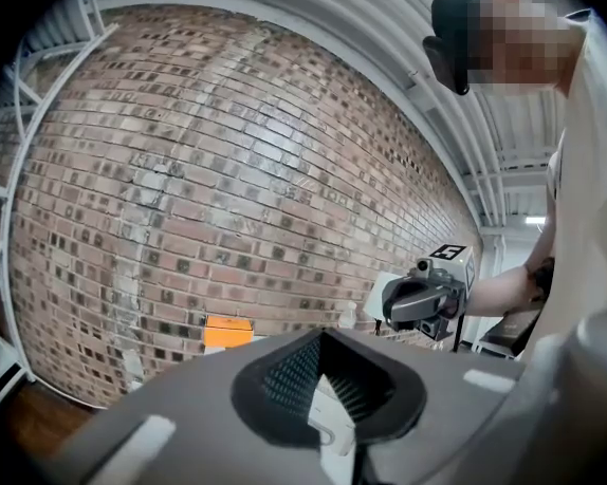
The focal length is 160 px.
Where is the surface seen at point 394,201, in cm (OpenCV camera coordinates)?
(57.4, -26.9, 90.4)

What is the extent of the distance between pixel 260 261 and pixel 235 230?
0.14 meters

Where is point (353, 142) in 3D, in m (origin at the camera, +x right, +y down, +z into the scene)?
(0.259, -0.542, 0.753)

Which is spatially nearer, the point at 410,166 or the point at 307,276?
the point at 307,276

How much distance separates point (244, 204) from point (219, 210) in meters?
0.09

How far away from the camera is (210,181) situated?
0.49 metres

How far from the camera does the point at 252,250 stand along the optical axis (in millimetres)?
557

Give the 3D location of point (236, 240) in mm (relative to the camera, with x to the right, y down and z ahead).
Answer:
(-232, -8, 535)

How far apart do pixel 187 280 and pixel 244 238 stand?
24.1 cm

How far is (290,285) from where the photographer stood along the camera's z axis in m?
0.62

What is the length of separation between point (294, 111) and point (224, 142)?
0.34 m

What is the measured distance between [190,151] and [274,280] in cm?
55.3

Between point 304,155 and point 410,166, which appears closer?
point 304,155

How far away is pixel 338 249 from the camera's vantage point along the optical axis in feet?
2.35

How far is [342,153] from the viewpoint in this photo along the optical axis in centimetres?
72.0

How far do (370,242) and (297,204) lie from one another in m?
0.45

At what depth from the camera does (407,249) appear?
98.2 centimetres

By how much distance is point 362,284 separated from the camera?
78.7 cm

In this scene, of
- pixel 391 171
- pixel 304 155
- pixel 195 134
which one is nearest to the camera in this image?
pixel 195 134

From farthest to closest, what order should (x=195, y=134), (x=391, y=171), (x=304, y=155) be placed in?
1. (x=391, y=171)
2. (x=304, y=155)
3. (x=195, y=134)

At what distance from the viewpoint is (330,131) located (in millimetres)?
689

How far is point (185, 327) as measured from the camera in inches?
17.82

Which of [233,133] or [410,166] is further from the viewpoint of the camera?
[410,166]
